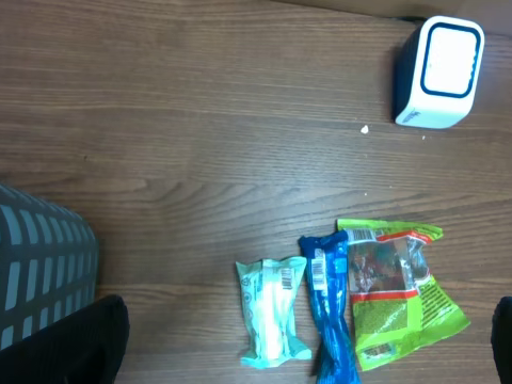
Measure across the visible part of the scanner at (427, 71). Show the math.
Actual span ≈ 11.0 cm
Opposite edges: (394, 65), (477, 80)
Span in the image = √((477 − 394)² + (80 − 65)²) = 84 px
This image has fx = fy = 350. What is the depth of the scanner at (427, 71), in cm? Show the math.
Distance = focal length × actual span ÷ span in the image = 350 × 11.0 ÷ 84 = 45.8 cm
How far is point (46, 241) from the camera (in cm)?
24.0
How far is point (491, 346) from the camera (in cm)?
8.8
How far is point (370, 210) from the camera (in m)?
0.468
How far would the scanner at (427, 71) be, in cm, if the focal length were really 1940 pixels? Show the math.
Distance = focal length × actual span ÷ span in the image = 1940 × 11.0 ÷ 84 = 254.0 cm
